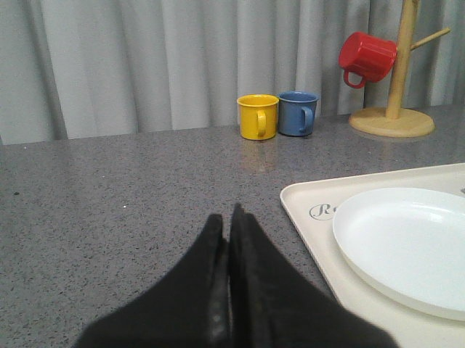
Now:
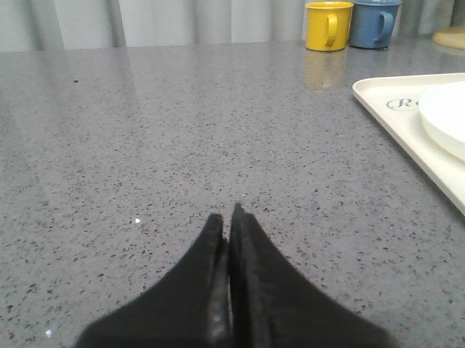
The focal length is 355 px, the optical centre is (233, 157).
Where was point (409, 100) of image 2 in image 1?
[328, 205]
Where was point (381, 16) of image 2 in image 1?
[303, 111]
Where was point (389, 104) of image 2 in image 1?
[311, 212]
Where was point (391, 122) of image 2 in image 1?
[312, 236]
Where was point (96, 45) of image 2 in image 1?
[36, 138]
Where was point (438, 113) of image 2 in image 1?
[350, 226]
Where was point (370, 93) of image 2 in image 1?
[296, 198]
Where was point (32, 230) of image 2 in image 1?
out of view
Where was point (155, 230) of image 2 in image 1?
out of view
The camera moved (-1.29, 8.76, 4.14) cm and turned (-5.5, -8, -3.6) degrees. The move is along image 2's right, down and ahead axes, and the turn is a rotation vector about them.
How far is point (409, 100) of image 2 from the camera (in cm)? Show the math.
Same point in image 1: (328, 205)
Lens distortion: small
Corrected for the turn = (328, 205) rotated by (5.5, 8, 3.6) degrees = (380, 180)
Shift in y = 180 - 100 = 80 px
Pixels from centre = 180 - 157 = 23 px
Depth = (focal length * move down - pixels from centre * move ahead) / shift = (355 * 8.76 - 23 * 4.14) / 80 = (3109.8 - 95.22) / 80 = 3014.58 / 80 = 37.7 cm
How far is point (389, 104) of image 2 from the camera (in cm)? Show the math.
Same point in image 1: (311, 212)
Lens distortion: small
Corrected for the turn = (311, 212) rotated by (5.5, 8, 3.6) degrees = (361, 186)
Shift in y = 186 - 104 = 82 px
Pixels from centre = 186 - 157 = 29 px
Depth = (focal length * move down - pixels from centre * move ahead) / shift = (355 * 8.76 - 29 * 4.14) / 82 = (3109.8 - 120.06) / 82 = 2989.74 / 82 = 36.5 cm
